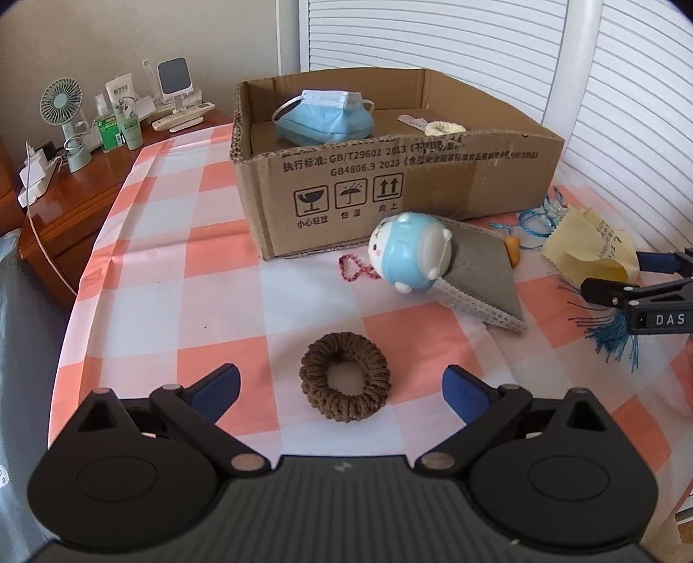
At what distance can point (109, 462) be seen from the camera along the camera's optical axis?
0.153 ft

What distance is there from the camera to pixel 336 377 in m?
0.158

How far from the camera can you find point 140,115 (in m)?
0.539

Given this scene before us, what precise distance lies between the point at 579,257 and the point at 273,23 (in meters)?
0.961

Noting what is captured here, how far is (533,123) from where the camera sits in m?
0.221

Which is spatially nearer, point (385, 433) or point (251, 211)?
point (385, 433)

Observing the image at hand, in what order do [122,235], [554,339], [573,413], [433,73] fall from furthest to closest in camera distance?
[433,73] → [122,235] → [554,339] → [573,413]

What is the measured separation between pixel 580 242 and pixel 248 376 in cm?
25.2

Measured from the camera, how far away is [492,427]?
0.068 metres

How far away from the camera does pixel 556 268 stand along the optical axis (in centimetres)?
21.0

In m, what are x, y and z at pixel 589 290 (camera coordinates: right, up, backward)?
(0.175, -0.001, -0.182)

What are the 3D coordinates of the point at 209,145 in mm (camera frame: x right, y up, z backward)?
(-161, 173, -338)

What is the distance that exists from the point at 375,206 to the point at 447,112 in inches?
9.85

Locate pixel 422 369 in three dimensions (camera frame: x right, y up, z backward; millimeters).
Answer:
(41, -42, -162)

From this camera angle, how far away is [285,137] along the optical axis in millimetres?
285

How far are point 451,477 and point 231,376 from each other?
0.306 feet

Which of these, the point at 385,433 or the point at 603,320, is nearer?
the point at 385,433

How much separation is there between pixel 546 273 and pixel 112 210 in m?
0.402

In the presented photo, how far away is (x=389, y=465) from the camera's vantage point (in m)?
0.057

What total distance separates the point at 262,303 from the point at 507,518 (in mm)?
172

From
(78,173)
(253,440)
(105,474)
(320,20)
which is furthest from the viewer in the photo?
(320,20)

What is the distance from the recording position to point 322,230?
7.89 inches

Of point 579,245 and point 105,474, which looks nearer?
point 105,474
